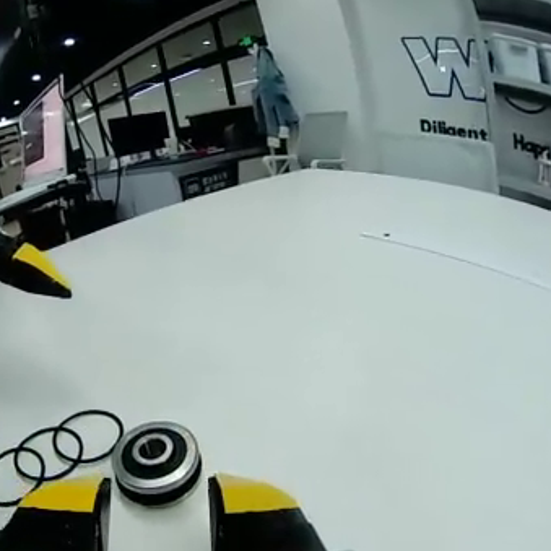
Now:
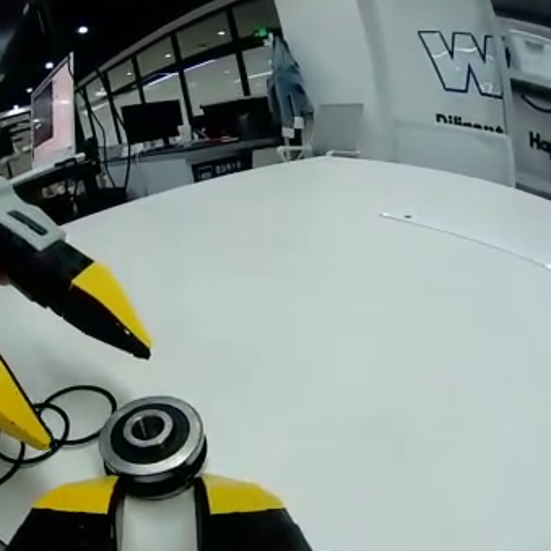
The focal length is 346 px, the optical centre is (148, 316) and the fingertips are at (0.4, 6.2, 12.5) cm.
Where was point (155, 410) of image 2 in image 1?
[158, 434]
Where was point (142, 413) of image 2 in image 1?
[147, 436]
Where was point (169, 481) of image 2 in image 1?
[171, 493]
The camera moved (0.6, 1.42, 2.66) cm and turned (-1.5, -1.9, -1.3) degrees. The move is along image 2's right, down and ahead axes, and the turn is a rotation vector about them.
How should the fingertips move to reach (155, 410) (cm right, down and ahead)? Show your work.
Match in image 1: (158, 434)
Lens distortion: small
Without the rotation = (158, 434) rotated by (1.5, 1.9, 1.3) degrees = (167, 424)
Disparity in y = 424 - 410 = 14 px
Pixels from centre = 424 - 316 = 108 px
Depth = (focal length * move down - pixels from centre * move ahead) / disparity = (346 * 1.42 - 108 * 2.66) / 14 = (491.32 - 287.28) / 14 = 204.04 / 14 = 14.6 cm
Right of the camera = (x - centre x) * depth / focal length = (155 - 148) * 14.6 / 346 = 0.3 cm
Down from the camera = (y - centre y) * depth / focal length = (410 - 316) * 14.6 / 346 = 4.0 cm
From the fingertips = (right, down, depth) - fingertips = (0.3, 4.0, 14.6) - (0.4, 6.2, 12.5) = (-0.1, -2.2, 2.1) cm
Would the fingertips close on that exact spot? no
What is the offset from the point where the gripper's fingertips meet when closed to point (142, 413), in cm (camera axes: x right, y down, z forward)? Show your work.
Match in image 1: (147, 436)
Lens distortion: small
Without the rotation = (147, 436) rotated by (1.5, 1.9, 1.3) degrees = (156, 426)
Disparity in x = 156 - 142 = 14 px
Pixels from centre = 156 - 148 = 8 px
Depth = (focal length * move right - pixels from centre * move ahead) / disparity = (346 * 0.6 - 8 * 2.66) / 14 = (207.6 - 21.28) / 14 = 186.32 / 14 = 13.3 cm
Right of the camera ~ -0.3 cm
Down from the camera ~ 3.9 cm
From the fingertips = (right, down, depth) - fingertips = (-0.3, 3.9, 13.3) - (0.4, 6.2, 12.5) = (-0.7, -2.3, 0.8) cm
Would the fingertips close on that exact spot? no
